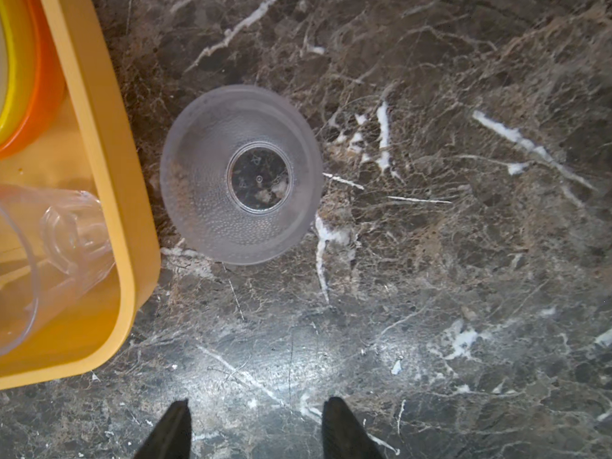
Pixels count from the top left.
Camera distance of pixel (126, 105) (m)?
Close to 0.200 metres.
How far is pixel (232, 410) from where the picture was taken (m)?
0.238 metres from the camera.
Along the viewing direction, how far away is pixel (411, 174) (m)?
Looks like 0.215 metres.
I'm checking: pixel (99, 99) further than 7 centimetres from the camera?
yes
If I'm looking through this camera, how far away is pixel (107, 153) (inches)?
5.7 inches or so.
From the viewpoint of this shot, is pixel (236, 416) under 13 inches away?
yes
